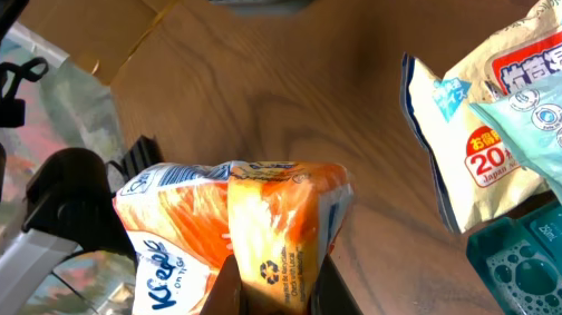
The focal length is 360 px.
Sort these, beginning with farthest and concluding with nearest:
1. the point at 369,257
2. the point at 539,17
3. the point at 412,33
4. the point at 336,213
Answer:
the point at 412,33
the point at 369,257
the point at 539,17
the point at 336,213

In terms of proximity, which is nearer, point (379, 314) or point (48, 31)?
point (379, 314)

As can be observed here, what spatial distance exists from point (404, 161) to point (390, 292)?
0.343ft

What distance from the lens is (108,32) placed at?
79.9 cm

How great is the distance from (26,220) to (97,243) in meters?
0.07

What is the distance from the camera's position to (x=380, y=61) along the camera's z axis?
0.37 meters

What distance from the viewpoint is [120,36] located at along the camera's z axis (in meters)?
0.82

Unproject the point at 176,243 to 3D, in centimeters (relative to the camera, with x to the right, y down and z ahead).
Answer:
(-3.2, 2.6, 10.9)

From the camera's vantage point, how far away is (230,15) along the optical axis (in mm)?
617

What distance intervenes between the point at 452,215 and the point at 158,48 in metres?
0.69

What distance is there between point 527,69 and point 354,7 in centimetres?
24.6

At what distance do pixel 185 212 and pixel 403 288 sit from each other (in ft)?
0.70

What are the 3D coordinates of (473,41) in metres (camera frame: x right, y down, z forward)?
(0.166, -0.100, 0.315)

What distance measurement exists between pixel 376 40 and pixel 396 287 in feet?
0.82

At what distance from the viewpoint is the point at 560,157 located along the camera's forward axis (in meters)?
0.19

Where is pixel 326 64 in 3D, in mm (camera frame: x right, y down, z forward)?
(52, -108, 416)

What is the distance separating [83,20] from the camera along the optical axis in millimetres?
759

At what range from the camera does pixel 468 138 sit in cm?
23.0

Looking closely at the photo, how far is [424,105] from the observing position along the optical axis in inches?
10.10

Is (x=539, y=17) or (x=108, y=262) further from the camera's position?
(x=108, y=262)

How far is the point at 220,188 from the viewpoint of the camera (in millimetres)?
92

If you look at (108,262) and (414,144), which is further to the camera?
(108,262)

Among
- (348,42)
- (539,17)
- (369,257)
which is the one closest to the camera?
(539,17)
